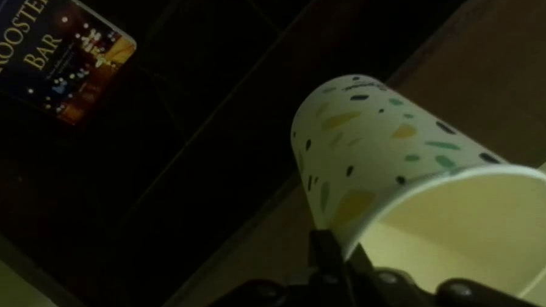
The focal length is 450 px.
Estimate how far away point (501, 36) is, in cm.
27.4
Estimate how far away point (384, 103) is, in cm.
19.5
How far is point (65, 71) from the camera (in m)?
0.394
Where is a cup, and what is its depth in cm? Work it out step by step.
Location: (451, 214)
Opposite edges: (291, 130), (545, 271)
Size in pixels = √((545 - 291)² + (271 - 130)²) = 291 px
Physical size ≈ 12.8 cm
Depth = focal length · physical size / size in pixels = 450 · 12.8 / 291 = 19.8 cm
